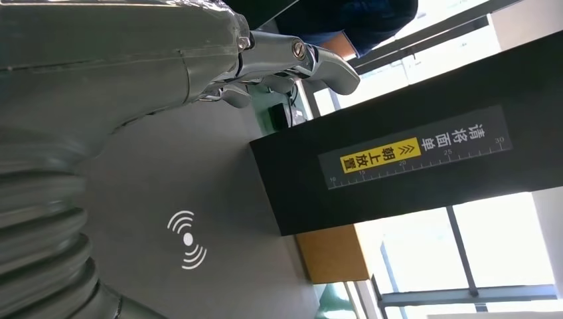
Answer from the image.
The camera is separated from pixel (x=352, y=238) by 456 mm.
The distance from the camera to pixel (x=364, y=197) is 377 mm.
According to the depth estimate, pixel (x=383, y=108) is 344 mm from the camera.
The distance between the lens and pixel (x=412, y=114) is 334 mm.
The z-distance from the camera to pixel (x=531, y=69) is 288 mm.
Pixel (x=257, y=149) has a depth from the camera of 431 mm.
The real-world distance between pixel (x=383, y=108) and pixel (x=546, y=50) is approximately 161 mm.
